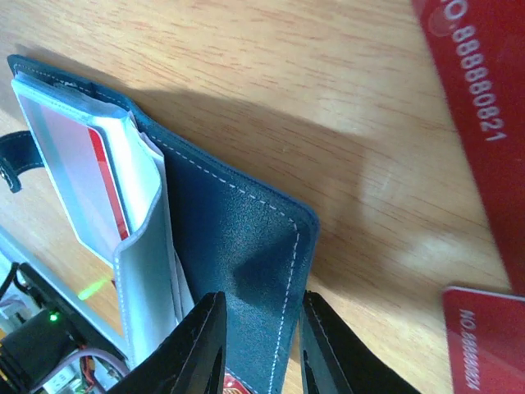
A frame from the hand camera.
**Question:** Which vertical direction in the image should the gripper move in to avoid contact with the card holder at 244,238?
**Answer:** down

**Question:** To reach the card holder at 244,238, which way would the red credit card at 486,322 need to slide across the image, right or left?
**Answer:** left

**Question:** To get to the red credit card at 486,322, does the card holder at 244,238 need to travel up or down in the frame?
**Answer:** down

